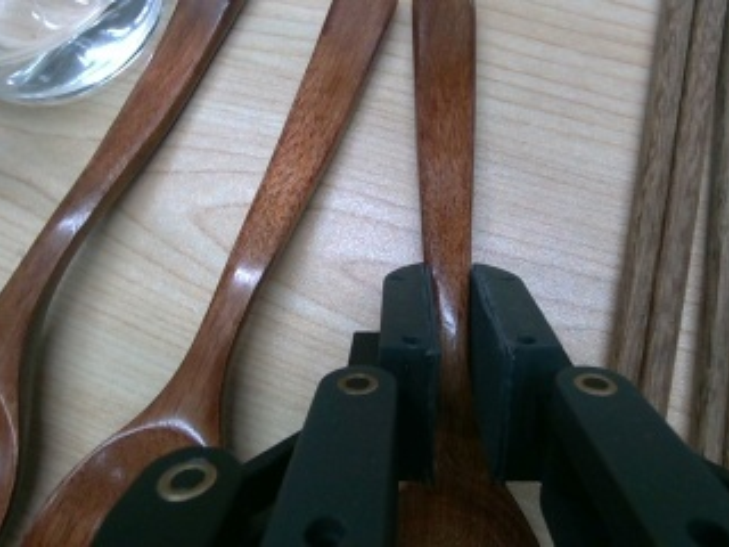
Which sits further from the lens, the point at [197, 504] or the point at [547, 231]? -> the point at [547, 231]
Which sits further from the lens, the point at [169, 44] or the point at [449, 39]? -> the point at [169, 44]
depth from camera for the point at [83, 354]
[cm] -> 12.3 cm
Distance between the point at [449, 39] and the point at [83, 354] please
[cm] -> 10.8 cm
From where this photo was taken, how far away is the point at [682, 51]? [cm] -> 11.4 cm
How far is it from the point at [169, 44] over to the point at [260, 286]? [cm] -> 7.0 cm
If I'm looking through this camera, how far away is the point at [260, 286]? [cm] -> 11.5 cm
